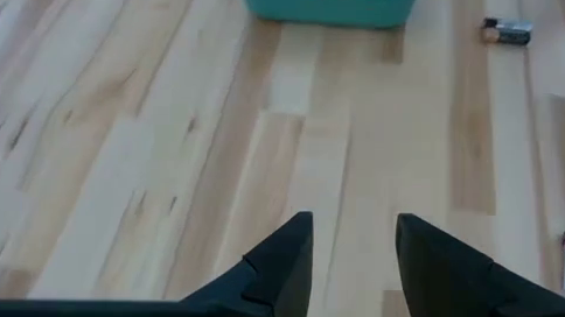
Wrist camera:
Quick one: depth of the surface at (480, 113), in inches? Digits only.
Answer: 13.8
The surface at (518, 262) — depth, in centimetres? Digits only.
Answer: 28.0
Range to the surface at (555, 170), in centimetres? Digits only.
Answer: 31.5
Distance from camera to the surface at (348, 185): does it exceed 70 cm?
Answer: no
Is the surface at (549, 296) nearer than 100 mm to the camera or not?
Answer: yes
